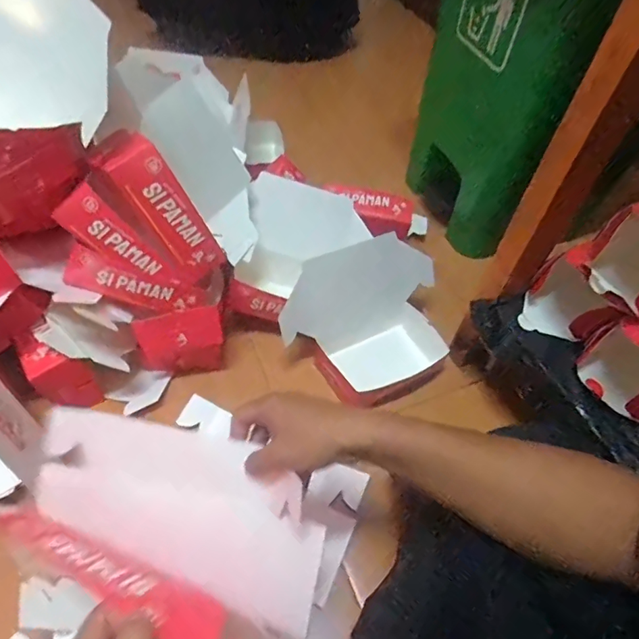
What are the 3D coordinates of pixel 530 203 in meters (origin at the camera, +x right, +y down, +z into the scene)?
(0.266, -0.146, 0.597)

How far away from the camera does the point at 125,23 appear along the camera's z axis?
5.087 feet

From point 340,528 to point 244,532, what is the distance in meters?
0.16

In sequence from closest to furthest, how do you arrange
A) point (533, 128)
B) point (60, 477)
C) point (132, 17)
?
point (60, 477) → point (533, 128) → point (132, 17)

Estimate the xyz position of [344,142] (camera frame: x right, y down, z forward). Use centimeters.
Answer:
(8.2, -58.8, 158.1)

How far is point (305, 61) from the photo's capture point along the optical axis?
146.3 cm

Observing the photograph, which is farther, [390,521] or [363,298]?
[363,298]

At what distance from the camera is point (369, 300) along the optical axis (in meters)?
0.75

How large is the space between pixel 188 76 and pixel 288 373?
714 millimetres

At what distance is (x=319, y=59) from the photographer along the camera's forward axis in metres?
1.43

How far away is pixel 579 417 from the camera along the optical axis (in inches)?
22.33

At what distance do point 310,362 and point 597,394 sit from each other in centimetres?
40.0

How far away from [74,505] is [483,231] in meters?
0.90

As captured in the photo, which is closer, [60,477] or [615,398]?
[60,477]

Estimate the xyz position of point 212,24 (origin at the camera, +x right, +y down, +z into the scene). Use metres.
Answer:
(-0.338, -0.930, 1.498)

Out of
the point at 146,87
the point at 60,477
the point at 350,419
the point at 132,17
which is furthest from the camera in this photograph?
the point at 132,17

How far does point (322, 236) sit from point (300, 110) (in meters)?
0.95

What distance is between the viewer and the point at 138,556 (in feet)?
1.53

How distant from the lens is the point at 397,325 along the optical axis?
0.77 metres

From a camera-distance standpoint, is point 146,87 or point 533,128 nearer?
point 533,128

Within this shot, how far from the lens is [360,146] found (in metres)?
1.51

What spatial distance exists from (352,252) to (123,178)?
33.6 centimetres

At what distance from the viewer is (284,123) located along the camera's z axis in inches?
66.37
